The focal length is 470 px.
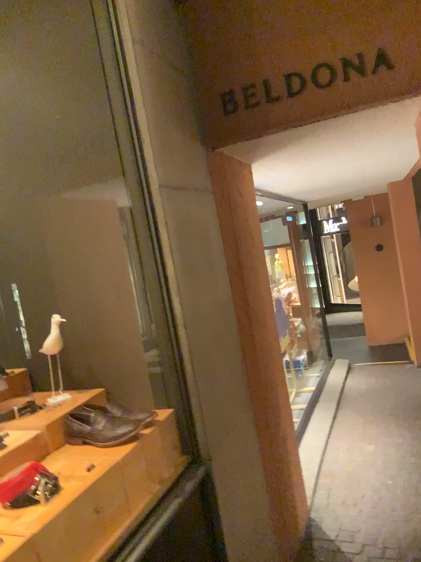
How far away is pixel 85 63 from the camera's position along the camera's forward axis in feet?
5.48

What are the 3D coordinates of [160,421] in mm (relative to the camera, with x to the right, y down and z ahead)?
(-170, 504, 1609)

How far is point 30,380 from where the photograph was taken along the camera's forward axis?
1.88 metres

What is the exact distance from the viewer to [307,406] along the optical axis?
4.80m

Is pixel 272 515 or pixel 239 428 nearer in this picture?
pixel 239 428

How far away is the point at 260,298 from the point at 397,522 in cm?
153

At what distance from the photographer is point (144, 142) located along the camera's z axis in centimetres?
162

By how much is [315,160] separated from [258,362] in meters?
1.40

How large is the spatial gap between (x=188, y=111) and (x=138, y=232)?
2.20ft

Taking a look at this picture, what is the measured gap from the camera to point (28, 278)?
1.89m

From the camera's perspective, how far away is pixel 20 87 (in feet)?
5.86

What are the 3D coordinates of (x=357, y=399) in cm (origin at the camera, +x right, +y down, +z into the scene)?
(158, 133, 498)

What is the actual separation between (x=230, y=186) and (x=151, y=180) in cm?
78

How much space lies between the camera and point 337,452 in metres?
3.70

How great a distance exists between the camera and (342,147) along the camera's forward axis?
263 cm

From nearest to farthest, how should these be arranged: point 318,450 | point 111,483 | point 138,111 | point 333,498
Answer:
point 111,483 < point 138,111 < point 333,498 < point 318,450

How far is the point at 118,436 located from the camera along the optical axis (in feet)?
4.82

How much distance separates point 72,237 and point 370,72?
1332 millimetres

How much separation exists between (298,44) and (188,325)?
4.03ft

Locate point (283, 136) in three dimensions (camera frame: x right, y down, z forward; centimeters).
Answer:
(33, -63, 212)

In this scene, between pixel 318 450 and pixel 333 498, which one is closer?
pixel 333 498

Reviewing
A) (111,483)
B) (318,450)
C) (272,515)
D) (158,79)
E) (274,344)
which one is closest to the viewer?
(111,483)

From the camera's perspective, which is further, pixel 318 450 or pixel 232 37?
pixel 318 450
